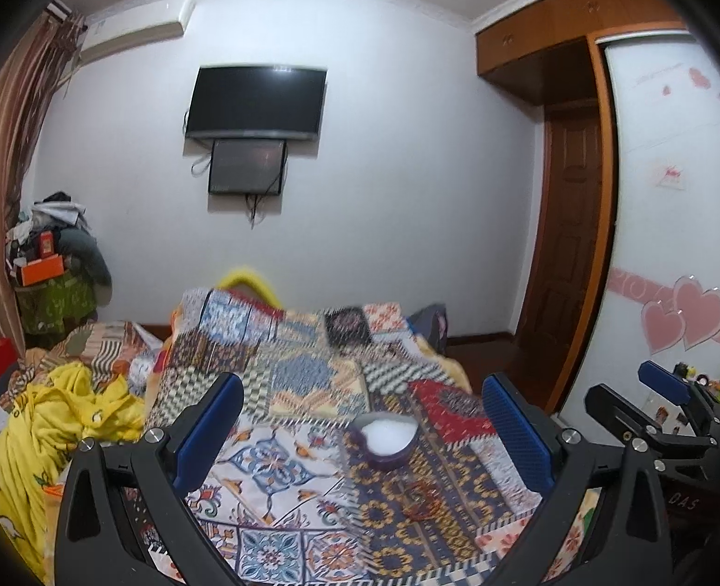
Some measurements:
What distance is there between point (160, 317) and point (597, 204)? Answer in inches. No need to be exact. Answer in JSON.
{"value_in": 113}
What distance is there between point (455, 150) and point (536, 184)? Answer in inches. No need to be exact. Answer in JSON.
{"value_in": 32}
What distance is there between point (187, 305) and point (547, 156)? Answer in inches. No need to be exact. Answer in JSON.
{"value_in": 96}
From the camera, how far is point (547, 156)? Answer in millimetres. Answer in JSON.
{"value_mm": 1679}
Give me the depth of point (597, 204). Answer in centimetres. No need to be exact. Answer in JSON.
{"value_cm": 133}
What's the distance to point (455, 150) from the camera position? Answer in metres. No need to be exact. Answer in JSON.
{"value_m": 1.62}
